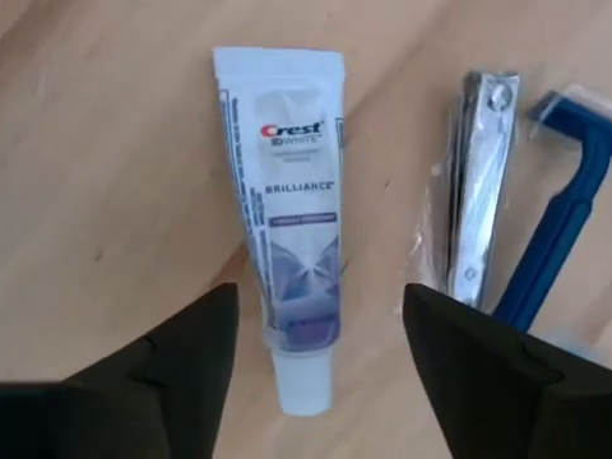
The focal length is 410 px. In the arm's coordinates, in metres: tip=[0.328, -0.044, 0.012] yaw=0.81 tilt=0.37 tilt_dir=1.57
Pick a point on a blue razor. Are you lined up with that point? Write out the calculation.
Blue razor: at (570, 217)
Going straight down, the gripper lands at: (324, 305)
Offset right in the image ~ 0.083 m
Offset up in the image ~ 0.023 m
Image right, in the arm's axes = (cos(yaw), sin(yaw)) = (cos(0.81), sin(0.81)) = (0.689, 0.724)
Image up, in the arm's axes = (-sin(yaw), cos(yaw)) = (-0.724, 0.689)
Move = offset right * image right + offset up * image up = 0.083 * (0.689, 0.724) + 0.023 * (-0.724, 0.689) = (0.041, 0.076) m
Target = tip + move = (0.328, -0.044) + (0.041, 0.076) = (0.369, 0.032) m
Length of the move = sqrt(0.041**2 + 0.076**2) = 0.086 m
Lined up (within 0.02 m)? 0.086 >= 0.02, so no
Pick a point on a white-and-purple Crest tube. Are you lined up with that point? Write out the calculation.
White-and-purple Crest tube: at (283, 217)
Going straight down, the gripper lands at: (324, 305)
Offset right in the image ~ -0.011 m
Offset up in the image ~ 0.024 m
Image right, in the arm's axes = (cos(yaw), sin(yaw)) = (cos(0.81), sin(0.81)) = (0.689, 0.724)
Image up, in the arm's axes = (-sin(yaw), cos(yaw)) = (-0.724, 0.689)
Move = offset right * image right + offset up * image up = -0.011 * (0.689, 0.724) + 0.024 * (-0.724, 0.689) = (-0.025, 0.009) m
Target = tip + move = (0.328, -0.044) + (-0.025, 0.009) = (0.303, -0.035) m
Length of the move = sqrt((-0.025)**2 + 0.009**2) = 0.027 m
Lined up (within 0.02 m)? 0.027 >= 0.02, so no
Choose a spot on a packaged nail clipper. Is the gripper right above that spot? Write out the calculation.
Packaged nail clipper: at (474, 191)
Going straight down, the gripper lands at: (324, 305)
Offset right in the image ~ 0.051 m
Offset up in the image ~ 0.031 m
Image right, in the arm's axes = (cos(yaw), sin(yaw)) = (cos(0.81), sin(0.81)) = (0.689, 0.724)
Image up, in the arm's axes = (-sin(yaw), cos(yaw)) = (-0.724, 0.689)
Move = offset right * image right + offset up * image up = 0.051 * (0.689, 0.724) + 0.031 * (-0.724, 0.689) = (0.013, 0.058) m
Target = tip + move = (0.328, -0.044) + (0.013, 0.058) = (0.341, 0.014) m
Length of the move = sqrt(0.013**2 + 0.058**2) = 0.059 m
Lined up (within 0.02 m)? 0.059 >= 0.02, so no
